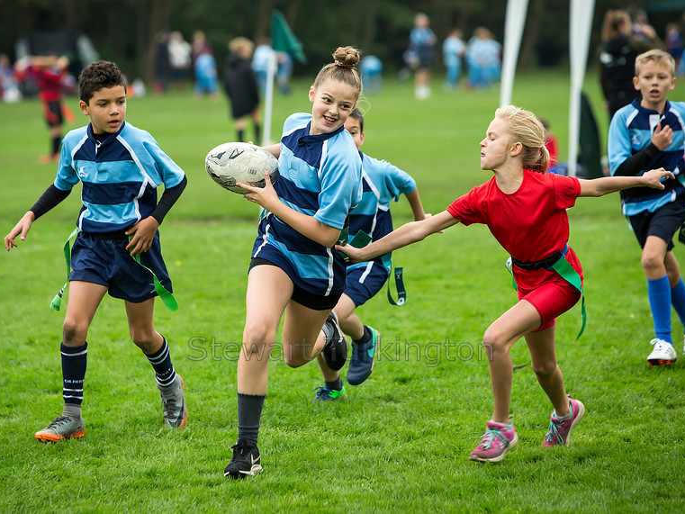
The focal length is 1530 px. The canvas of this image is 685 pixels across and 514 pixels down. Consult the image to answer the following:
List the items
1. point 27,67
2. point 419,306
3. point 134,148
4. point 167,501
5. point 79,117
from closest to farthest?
1. point 167,501
2. point 134,148
3. point 419,306
4. point 79,117
5. point 27,67

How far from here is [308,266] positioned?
25.7 ft

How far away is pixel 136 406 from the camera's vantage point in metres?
9.70

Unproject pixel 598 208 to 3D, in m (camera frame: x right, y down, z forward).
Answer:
(3.79, -0.72, 22.76)

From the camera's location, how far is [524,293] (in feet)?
26.4

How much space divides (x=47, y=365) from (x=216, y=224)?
397 inches

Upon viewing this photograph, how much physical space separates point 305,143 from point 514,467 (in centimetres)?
197

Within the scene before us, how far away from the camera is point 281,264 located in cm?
777

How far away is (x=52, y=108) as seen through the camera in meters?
32.6

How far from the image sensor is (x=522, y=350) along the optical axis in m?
11.8

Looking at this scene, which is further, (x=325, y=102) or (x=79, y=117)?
(x=79, y=117)

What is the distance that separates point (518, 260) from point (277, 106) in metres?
47.2

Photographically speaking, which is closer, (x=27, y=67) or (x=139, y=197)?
(x=139, y=197)

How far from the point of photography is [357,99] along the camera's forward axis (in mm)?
7793

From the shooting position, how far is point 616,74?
2180 centimetres

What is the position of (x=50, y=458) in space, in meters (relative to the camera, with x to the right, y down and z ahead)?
(-1.56, 1.08, 8.19)

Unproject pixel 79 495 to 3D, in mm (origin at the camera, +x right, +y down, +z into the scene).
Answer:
(-1254, 1138, 7311)

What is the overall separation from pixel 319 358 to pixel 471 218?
2.12 metres

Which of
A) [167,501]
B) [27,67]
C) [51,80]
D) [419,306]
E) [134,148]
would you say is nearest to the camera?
[167,501]

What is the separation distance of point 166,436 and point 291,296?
1.42m

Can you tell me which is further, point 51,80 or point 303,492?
point 51,80

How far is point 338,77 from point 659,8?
62251 mm

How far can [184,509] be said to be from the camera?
274 inches
